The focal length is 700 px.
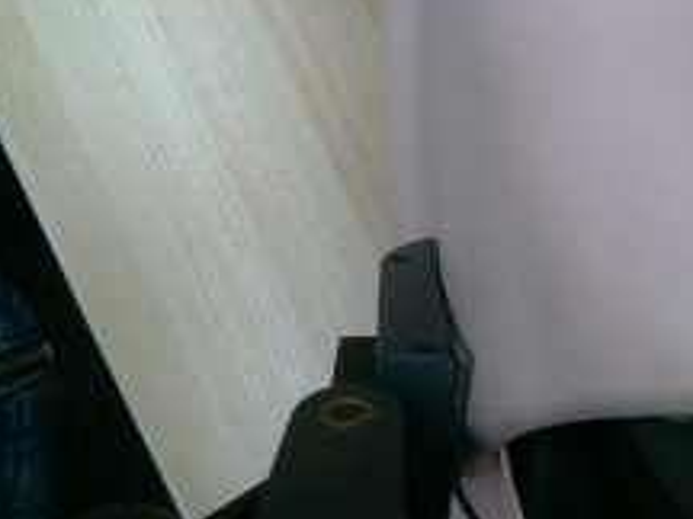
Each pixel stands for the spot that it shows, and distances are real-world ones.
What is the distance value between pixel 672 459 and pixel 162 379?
0.163 metres

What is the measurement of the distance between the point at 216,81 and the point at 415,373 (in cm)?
13.7

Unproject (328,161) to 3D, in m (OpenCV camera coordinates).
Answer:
(-0.004, -0.027, 0.191)

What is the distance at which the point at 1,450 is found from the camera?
0.268 m

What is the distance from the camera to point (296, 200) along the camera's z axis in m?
0.193

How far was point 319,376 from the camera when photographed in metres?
0.194

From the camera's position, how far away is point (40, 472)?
277 mm

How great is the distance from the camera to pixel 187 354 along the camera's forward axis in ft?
0.658

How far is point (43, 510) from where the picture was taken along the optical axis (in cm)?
27.9

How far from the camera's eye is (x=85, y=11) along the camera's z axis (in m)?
0.201

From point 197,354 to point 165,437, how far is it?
0.026 m

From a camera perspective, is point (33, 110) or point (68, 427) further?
point (68, 427)

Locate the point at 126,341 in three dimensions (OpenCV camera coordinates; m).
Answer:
(-0.061, 0.023, 0.203)

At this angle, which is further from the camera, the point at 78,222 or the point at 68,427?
the point at 68,427

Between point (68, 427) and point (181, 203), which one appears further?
point (68, 427)

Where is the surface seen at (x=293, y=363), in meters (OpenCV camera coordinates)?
(-0.014, 0.029, 0.195)

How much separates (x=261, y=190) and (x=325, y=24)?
4.9 centimetres

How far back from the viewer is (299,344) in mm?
195

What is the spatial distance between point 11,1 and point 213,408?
129 mm

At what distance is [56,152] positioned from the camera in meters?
0.204
